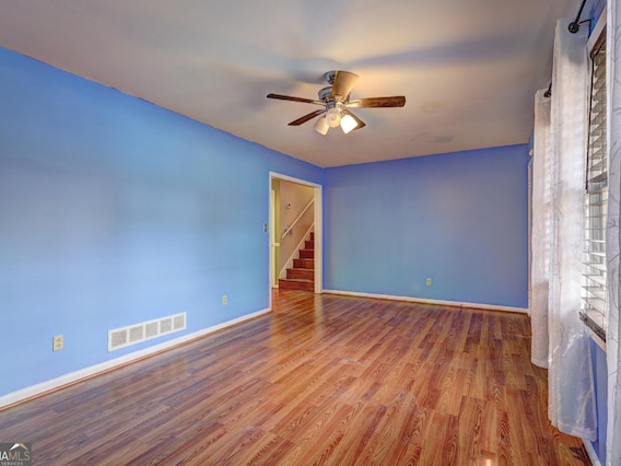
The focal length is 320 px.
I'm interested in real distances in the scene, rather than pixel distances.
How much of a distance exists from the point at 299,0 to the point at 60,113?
206 centimetres

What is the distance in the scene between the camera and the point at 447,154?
5156mm

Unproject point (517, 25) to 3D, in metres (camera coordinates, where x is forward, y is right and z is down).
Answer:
(1.98, 1.28, -1.28)

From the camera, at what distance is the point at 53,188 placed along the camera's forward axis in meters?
2.47

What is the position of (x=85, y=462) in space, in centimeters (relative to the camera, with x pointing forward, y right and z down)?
(168, -117, 120)

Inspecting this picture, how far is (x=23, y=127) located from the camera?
233cm

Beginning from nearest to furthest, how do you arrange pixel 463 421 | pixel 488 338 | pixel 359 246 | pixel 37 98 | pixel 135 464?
1. pixel 135 464
2. pixel 463 421
3. pixel 37 98
4. pixel 488 338
5. pixel 359 246

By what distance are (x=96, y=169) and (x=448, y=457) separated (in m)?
3.26

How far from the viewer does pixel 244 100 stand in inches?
121

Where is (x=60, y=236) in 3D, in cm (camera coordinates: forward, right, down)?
(251, -194, 3)

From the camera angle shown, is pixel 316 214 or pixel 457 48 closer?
pixel 457 48

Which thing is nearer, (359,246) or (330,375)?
(330,375)

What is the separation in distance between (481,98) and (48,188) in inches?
149

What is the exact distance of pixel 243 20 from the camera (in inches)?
76.3

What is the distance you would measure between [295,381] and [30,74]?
304cm

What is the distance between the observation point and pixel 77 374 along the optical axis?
2595 millimetres

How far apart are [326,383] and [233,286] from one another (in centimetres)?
206

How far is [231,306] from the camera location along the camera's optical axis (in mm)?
4141

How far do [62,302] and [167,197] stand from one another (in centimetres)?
131

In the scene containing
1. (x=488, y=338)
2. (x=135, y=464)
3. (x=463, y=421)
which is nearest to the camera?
(x=135, y=464)

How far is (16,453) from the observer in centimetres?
177

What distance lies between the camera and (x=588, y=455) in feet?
5.57

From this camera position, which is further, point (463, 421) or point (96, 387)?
point (96, 387)
